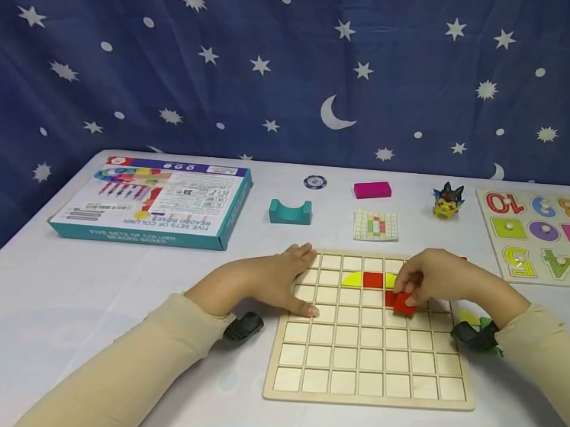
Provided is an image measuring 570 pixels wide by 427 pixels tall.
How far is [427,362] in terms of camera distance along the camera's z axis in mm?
379

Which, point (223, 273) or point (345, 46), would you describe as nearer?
point (223, 273)

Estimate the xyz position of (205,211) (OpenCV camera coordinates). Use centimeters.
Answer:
(-10.9, -0.3, 55.0)

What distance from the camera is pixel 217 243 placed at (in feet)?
1.728

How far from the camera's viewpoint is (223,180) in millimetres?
606

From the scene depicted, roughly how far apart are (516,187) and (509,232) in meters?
0.152

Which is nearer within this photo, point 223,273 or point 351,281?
point 223,273

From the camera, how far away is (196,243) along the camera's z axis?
533 millimetres

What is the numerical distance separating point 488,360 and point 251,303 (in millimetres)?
284

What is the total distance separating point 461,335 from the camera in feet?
1.194

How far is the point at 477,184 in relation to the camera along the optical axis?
62.9 cm

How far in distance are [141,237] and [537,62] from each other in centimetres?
62.0

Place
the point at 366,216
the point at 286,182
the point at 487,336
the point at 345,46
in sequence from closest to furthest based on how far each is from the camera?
1. the point at 487,336
2. the point at 345,46
3. the point at 366,216
4. the point at 286,182

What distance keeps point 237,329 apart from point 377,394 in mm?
167

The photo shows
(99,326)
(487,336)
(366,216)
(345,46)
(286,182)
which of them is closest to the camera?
(487,336)

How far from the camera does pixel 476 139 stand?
0.584 m

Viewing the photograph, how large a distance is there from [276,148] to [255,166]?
0.171 ft

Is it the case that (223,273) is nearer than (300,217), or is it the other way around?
(223,273)

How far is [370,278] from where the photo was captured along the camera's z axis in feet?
1.554

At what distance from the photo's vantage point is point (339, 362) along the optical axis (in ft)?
1.283

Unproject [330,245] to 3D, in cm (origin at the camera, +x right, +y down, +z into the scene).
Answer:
(6.5, 5.2, 52.7)

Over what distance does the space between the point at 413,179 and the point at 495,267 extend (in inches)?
9.60

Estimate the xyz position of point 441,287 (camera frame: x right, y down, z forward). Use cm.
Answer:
(15.9, 8.4, 34.9)
